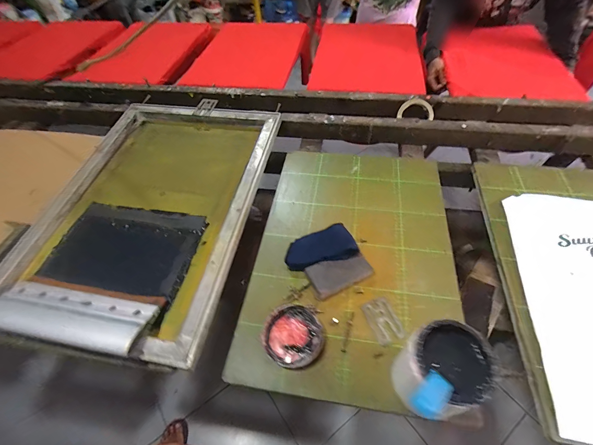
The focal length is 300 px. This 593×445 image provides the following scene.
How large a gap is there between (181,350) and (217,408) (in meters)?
0.946

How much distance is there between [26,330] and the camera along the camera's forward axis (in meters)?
0.520

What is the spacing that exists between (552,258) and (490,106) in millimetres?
499

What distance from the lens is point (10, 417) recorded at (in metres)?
1.238

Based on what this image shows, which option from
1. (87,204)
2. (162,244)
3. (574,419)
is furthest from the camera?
(87,204)

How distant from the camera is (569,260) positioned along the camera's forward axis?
0.589 m

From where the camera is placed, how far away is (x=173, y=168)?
770 millimetres

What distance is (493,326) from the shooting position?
1.149 metres

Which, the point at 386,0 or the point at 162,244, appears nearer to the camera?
the point at 162,244

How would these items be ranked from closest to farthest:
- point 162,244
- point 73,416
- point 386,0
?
point 162,244, point 73,416, point 386,0

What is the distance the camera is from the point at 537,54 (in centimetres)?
108.2

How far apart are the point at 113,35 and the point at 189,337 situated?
1.560 metres

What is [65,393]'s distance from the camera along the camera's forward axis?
1.316 m

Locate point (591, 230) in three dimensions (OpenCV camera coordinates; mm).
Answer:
(610, 16, 627)

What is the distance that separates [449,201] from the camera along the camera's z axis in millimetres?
1438

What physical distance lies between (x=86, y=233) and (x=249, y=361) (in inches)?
18.57

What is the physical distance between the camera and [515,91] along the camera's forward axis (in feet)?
3.358

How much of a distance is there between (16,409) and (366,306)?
1.584 m

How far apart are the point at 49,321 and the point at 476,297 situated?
4.437 feet

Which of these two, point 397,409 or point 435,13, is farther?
point 435,13

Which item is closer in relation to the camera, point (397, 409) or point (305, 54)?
point (397, 409)

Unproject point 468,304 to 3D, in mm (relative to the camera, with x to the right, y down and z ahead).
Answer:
(702, 333, 1234)

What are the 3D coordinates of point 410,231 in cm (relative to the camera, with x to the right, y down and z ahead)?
(25.0, 2.0, 66.2)
